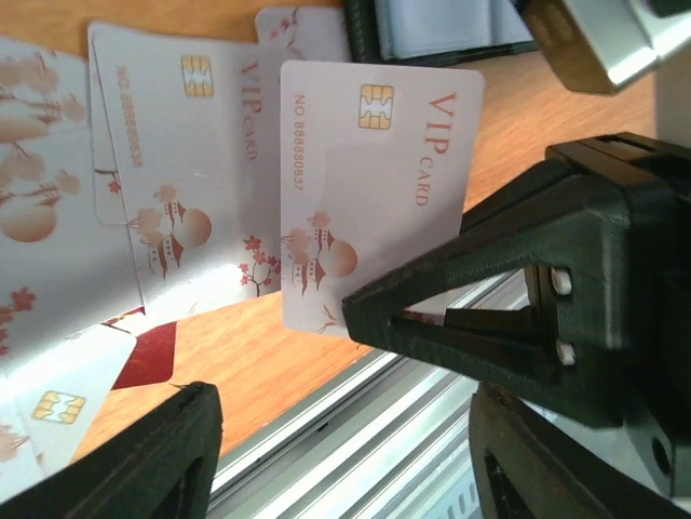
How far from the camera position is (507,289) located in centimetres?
26.8

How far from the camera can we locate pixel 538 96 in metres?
0.243

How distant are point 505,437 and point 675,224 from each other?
57 mm

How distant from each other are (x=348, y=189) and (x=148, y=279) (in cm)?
6.8

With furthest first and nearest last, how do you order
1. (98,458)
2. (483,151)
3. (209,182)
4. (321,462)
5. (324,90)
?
(483,151) → (321,462) → (209,182) → (324,90) → (98,458)

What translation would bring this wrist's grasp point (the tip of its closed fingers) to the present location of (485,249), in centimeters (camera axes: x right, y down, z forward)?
(3.5, -3.6, 1.0)

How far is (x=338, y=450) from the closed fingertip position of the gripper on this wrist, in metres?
0.120

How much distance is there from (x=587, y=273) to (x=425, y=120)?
0.179ft

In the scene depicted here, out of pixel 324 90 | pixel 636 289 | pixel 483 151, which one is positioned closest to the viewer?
pixel 636 289

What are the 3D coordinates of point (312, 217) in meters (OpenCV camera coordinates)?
(-0.009, -0.012, 0.131)

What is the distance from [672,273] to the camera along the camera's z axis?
9.1 cm

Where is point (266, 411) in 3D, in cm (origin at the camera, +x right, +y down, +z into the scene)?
(-3.1, 6.4, 17.3)

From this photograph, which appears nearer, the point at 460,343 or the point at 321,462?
the point at 460,343

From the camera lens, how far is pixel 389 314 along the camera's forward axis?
12.6 cm

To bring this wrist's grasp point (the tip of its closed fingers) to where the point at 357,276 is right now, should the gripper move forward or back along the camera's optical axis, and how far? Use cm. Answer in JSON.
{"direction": "forward", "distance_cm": 3.9}

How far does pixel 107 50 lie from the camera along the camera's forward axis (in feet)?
0.375

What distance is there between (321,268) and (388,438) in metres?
0.127

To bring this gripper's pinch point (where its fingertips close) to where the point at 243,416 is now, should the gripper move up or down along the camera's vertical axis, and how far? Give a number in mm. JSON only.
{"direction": "down", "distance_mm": 30}

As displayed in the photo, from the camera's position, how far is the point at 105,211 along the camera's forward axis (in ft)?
0.394

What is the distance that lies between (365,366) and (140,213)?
0.125 m

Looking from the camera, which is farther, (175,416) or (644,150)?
(644,150)

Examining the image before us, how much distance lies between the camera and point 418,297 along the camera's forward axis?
0.120m

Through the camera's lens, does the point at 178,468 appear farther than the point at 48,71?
No

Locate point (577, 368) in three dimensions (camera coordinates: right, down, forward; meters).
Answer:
(0.060, 0.029, 0.107)

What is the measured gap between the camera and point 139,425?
0.235 ft

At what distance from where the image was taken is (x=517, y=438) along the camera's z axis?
75mm

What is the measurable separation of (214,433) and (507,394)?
65 millimetres
